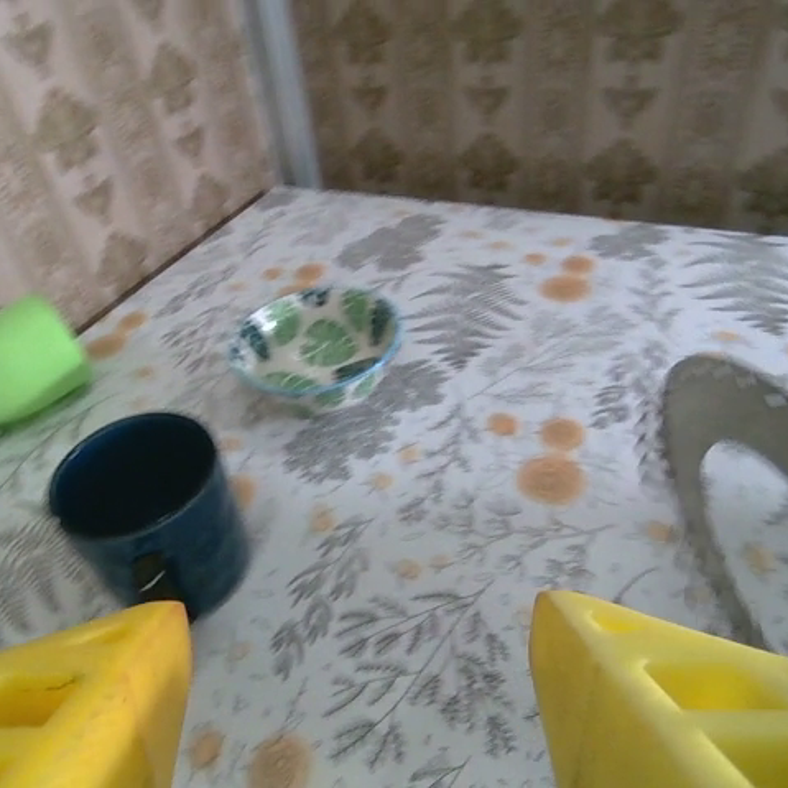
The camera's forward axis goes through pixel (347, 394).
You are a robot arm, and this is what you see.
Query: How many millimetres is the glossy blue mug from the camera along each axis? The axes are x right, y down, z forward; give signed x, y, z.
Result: (-118, 61, 369)
